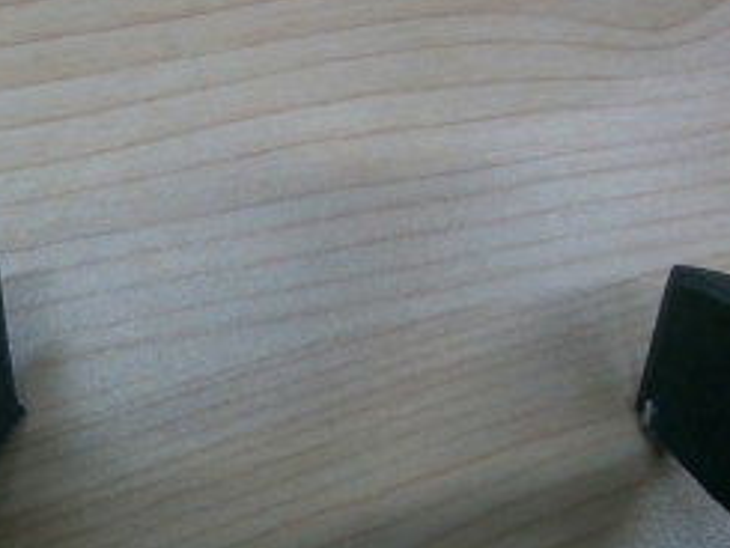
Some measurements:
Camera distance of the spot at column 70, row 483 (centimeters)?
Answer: Roughly 8.8 cm
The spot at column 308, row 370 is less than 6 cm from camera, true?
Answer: No
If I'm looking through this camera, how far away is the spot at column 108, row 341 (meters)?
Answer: Roughly 0.097 m
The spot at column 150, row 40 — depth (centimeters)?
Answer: Roughly 12.2 cm
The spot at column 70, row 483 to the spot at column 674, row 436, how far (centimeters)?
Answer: Roughly 8.3 cm
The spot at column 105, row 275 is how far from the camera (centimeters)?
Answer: Roughly 10.2 cm
